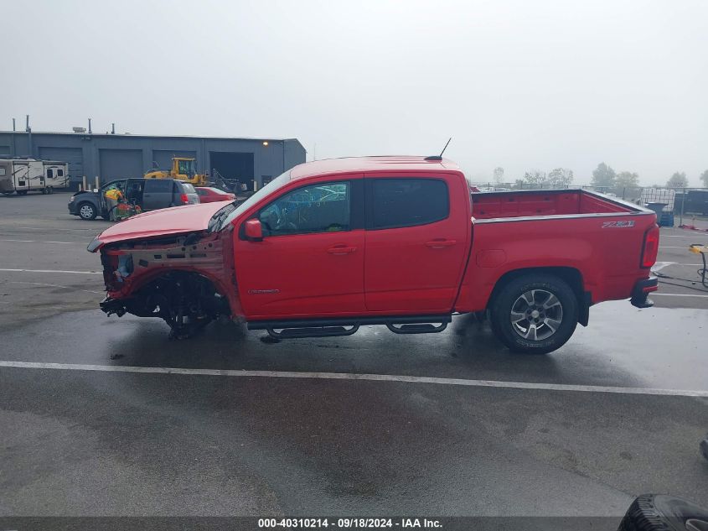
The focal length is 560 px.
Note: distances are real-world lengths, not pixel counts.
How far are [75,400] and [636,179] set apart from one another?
45773 mm

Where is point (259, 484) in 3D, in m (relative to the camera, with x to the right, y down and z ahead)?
(-0.60, 1.39, 3.57)

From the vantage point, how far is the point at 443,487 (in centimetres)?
357

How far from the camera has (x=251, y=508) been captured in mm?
3309

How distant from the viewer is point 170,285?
604cm

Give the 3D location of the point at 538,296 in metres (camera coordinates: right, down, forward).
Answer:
(1.93, 0.33, 5.88)

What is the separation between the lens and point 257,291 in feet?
18.2

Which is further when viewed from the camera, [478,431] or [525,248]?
[525,248]

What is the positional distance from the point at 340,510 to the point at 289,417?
131 cm

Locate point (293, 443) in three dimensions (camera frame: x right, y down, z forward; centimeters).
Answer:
(-44, 131, 412)

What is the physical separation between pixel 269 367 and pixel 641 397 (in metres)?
3.48

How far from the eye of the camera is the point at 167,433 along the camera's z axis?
13.9ft

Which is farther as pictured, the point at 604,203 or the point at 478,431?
the point at 604,203

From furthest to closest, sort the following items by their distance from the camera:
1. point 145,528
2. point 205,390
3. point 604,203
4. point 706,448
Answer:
point 604,203, point 205,390, point 706,448, point 145,528

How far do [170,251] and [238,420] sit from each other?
2.05 m

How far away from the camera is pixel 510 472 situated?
3746 millimetres

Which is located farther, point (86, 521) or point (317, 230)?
point (317, 230)

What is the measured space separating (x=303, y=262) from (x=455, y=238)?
4.96 ft

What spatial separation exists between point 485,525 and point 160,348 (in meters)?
4.16

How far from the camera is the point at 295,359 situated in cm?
588

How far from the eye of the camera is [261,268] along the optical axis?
5.50 m

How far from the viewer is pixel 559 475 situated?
3729 millimetres

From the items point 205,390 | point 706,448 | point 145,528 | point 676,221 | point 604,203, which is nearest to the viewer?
point 145,528
